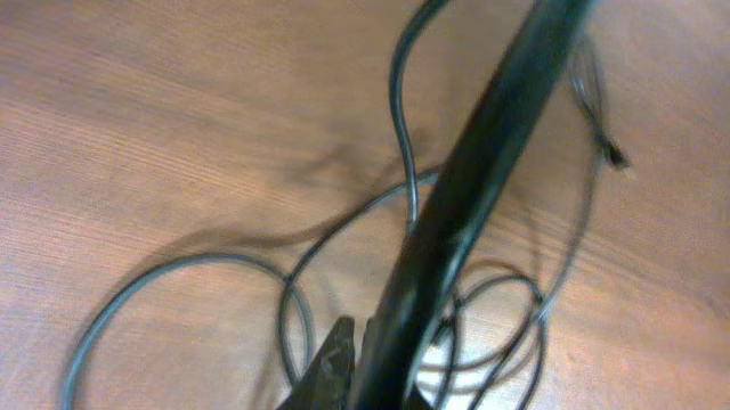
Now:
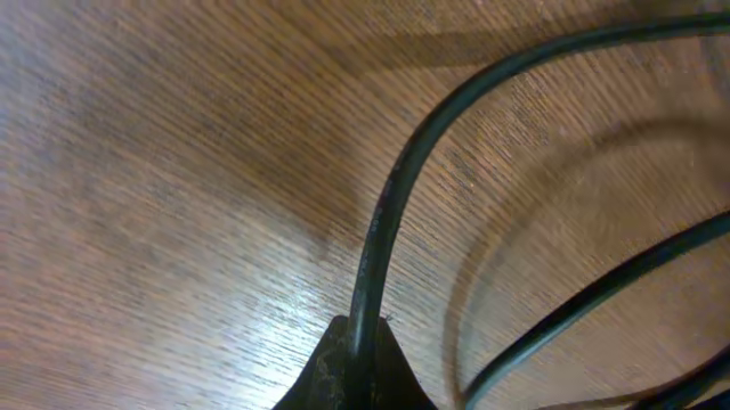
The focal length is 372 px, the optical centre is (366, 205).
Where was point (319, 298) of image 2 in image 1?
hidden
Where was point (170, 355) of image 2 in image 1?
out of view
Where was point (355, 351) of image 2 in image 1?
on the gripper
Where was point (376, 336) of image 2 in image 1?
on the gripper
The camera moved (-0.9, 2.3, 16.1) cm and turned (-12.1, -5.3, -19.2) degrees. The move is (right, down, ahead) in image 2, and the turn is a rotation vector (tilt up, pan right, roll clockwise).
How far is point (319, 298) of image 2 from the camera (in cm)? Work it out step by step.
In image 1: hidden, so can't triangulate
Depth by eye ≈ 11.6 cm
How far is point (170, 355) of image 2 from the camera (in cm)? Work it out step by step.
In image 1: out of view, so can't triangulate
Depth by eye ≈ 11.2 cm
